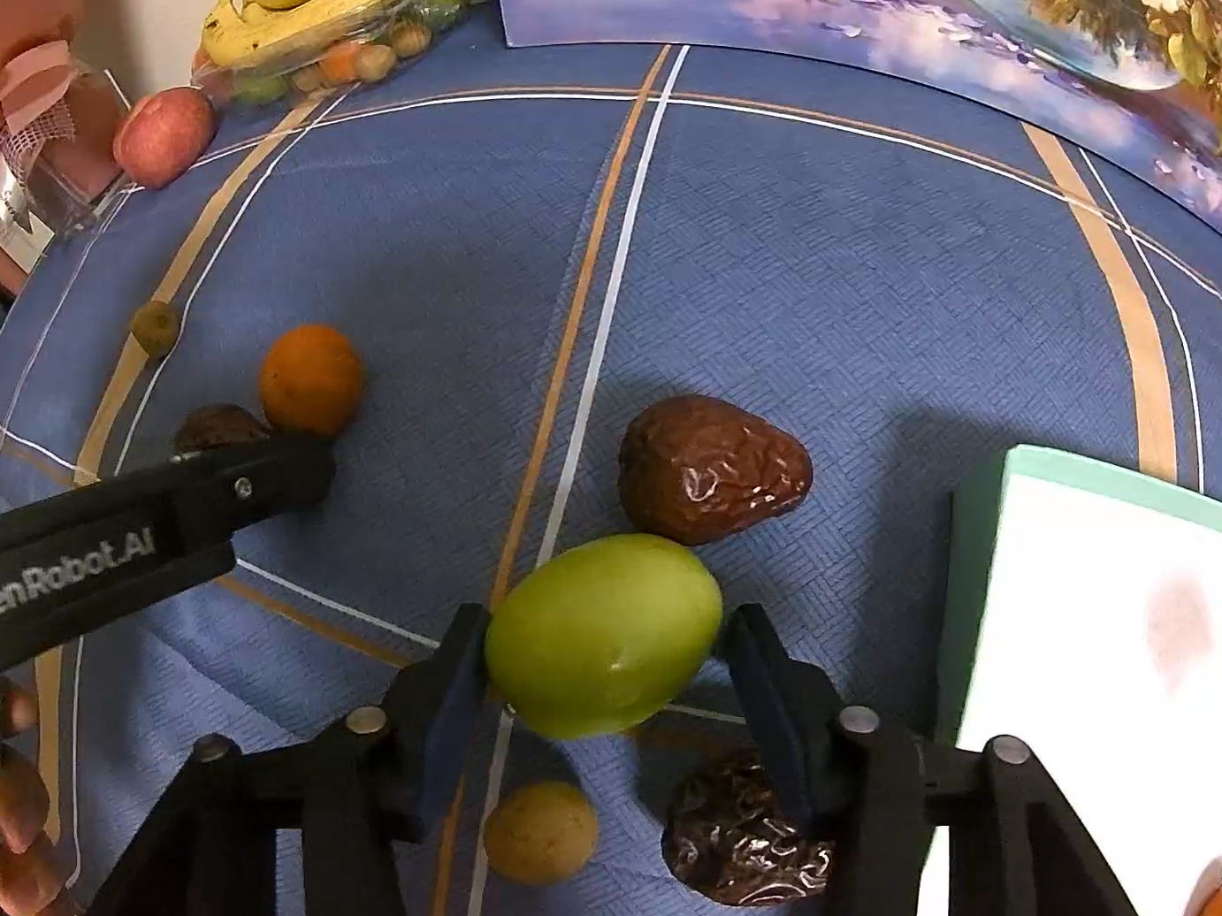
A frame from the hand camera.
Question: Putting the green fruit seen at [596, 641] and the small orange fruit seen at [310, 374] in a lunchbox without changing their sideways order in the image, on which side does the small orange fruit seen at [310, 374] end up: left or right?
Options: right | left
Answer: left

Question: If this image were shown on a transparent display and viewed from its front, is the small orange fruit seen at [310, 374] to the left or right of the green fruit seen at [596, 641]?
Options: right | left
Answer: left

